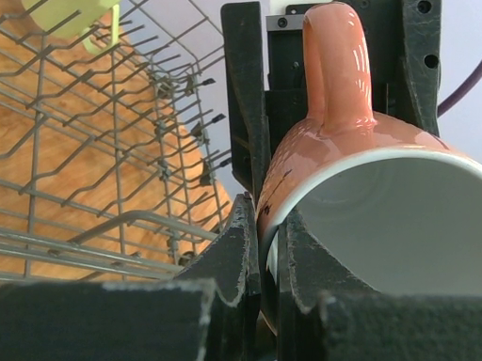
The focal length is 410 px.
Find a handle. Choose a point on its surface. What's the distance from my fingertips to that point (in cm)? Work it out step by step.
Where the fingertips would meet: at (270, 203), depth ≈ 14.9 cm
Handle: at (334, 39), depth ≈ 12.0 cm
Ahead = object depth - fingertip depth = 12.0 - 14.9 = -2.9 cm
Right of the fingertips ≈ 1.9 cm
Down from the fingertips ≈ -5.2 cm
Distance = sqrt(ahead^2 + right^2 + down^2) = sqrt((-2.9)^2 + 1.9^2 + (-5.2)^2) = 6.2 cm
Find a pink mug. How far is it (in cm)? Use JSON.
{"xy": [411, 212], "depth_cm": 15.7}
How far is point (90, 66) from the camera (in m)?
0.602
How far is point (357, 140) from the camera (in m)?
0.115
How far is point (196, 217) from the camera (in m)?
0.659
